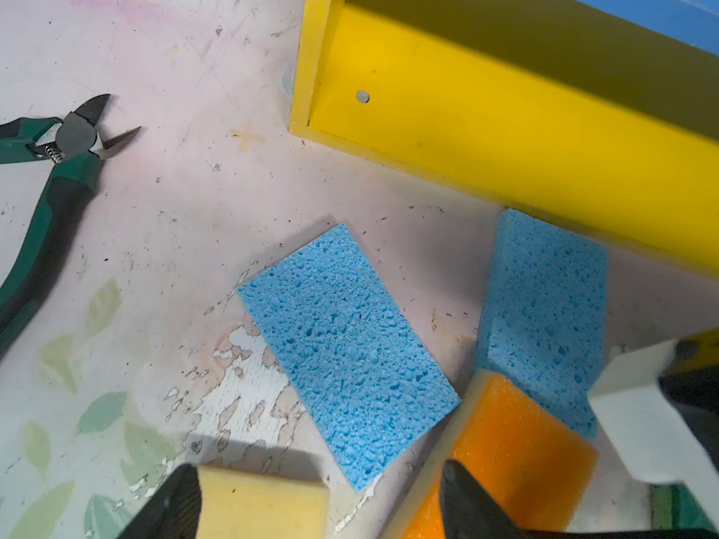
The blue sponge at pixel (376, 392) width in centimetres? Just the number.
7.4
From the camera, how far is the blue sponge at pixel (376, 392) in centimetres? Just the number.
20.9
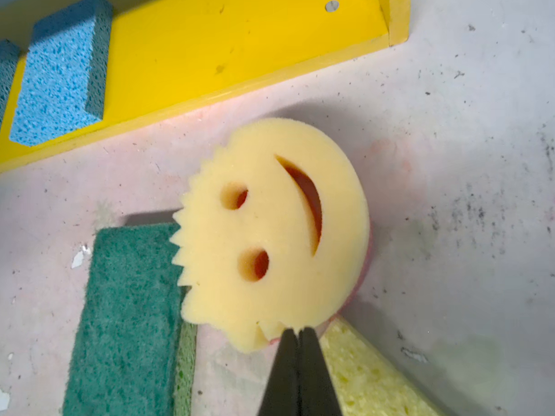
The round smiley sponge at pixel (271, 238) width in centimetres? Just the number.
9.8
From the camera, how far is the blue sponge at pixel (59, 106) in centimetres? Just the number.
24.0
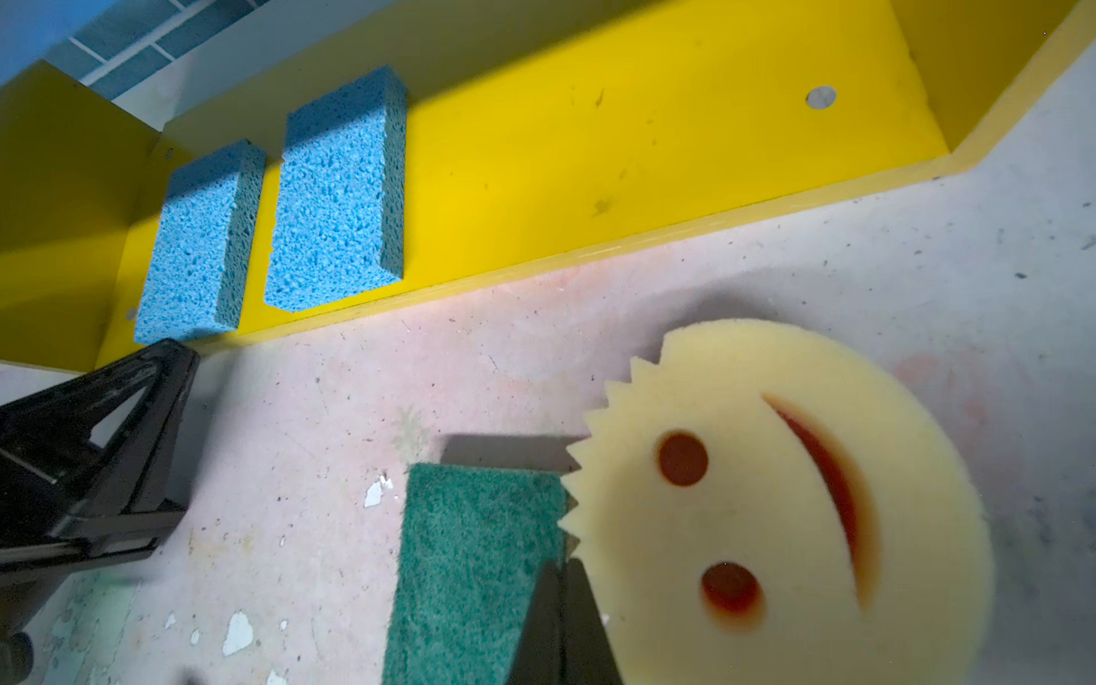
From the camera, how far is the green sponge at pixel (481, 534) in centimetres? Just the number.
14.6
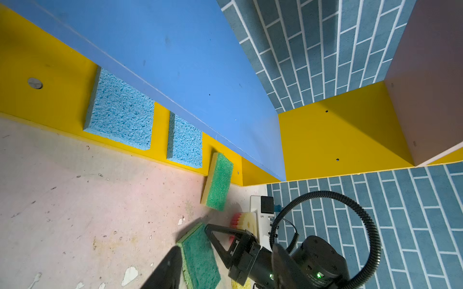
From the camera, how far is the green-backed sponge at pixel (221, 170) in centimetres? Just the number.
38.2
